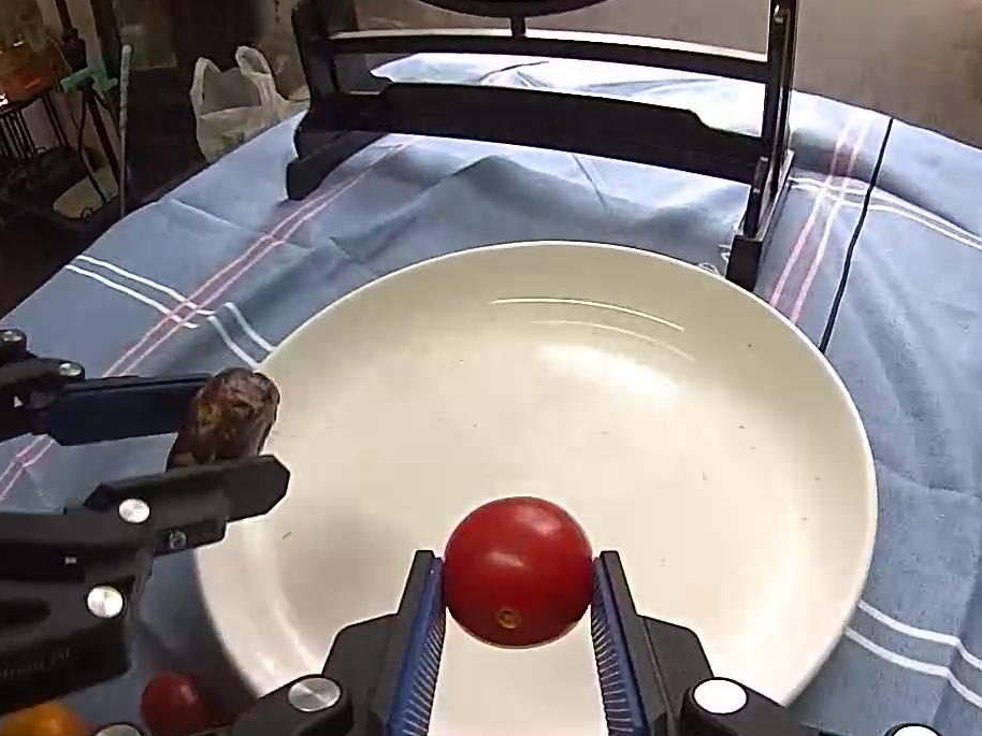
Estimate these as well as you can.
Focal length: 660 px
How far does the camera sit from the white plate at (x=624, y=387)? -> 29.0 cm.
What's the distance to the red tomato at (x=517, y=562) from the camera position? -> 11.2 cm.
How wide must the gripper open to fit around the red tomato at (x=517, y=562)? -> 2.7 cm.
